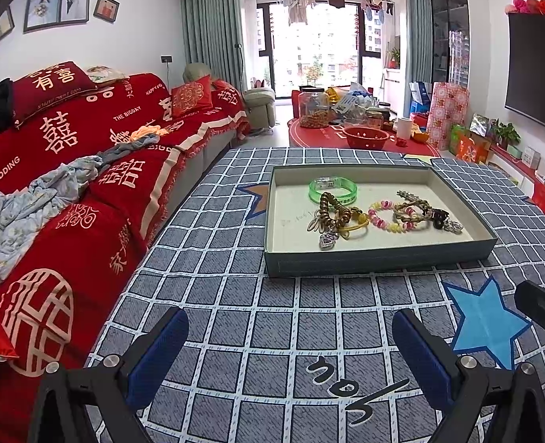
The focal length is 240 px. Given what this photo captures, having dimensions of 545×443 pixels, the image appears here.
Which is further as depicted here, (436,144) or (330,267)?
(436,144)

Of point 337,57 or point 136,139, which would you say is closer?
point 136,139

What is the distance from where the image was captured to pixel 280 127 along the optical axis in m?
2.944

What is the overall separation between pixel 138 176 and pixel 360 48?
4676mm

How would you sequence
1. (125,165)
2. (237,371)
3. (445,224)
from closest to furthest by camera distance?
(237,371) → (445,224) → (125,165)

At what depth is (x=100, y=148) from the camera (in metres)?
1.157

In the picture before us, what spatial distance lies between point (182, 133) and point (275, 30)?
3.825m

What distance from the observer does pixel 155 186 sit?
3.150 feet

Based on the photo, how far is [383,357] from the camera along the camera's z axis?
0.162 m

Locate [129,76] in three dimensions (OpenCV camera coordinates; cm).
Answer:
(-114.0, -115.0, 142.8)

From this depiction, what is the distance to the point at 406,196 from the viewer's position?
0.344 meters

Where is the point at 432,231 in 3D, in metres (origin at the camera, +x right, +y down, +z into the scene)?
(0.215, 0.010, 0.278)

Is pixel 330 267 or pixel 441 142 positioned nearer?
pixel 330 267

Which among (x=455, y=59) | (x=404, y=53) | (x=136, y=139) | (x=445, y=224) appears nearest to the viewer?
(x=445, y=224)

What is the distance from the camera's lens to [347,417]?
0.126m

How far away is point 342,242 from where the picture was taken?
27.8cm

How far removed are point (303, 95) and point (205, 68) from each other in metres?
1.785

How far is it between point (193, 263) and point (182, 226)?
0.085m

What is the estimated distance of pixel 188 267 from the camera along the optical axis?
27.5cm

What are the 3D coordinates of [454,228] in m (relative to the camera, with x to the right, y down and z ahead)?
(0.252, 0.006, 0.272)

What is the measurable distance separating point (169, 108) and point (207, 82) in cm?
41.9

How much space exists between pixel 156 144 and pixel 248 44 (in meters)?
3.073

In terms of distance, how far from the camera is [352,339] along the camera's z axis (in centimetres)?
18.1
